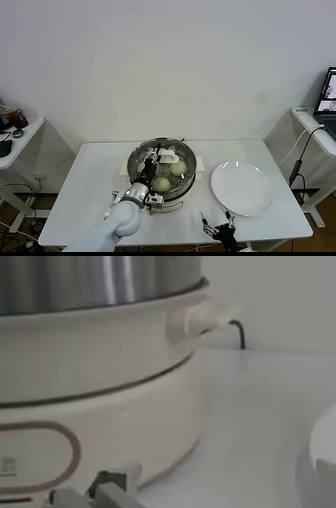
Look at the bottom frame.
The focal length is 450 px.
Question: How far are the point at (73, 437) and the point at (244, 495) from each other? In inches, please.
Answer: Roughly 5.3 in

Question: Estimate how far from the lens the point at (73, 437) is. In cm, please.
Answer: Roughly 31.5 cm

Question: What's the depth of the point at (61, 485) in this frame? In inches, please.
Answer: Roughly 12.7 in

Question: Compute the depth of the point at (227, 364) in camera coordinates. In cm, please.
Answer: Roughly 64.2 cm

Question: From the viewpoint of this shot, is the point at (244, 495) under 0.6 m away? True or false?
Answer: True

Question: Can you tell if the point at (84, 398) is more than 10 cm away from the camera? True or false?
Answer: True

